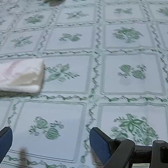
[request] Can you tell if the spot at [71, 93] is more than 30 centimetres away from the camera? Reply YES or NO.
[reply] NO
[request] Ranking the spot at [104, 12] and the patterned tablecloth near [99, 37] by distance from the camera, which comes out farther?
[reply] The spot at [104, 12]
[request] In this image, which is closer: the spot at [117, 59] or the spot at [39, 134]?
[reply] The spot at [39, 134]
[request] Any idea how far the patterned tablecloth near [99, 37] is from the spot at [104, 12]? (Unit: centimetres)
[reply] 9.0 centimetres
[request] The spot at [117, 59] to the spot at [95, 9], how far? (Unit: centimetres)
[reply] 17.1 centimetres
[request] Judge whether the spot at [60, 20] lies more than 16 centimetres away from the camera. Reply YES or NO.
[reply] YES
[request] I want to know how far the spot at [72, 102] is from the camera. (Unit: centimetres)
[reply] 21.8 centimetres
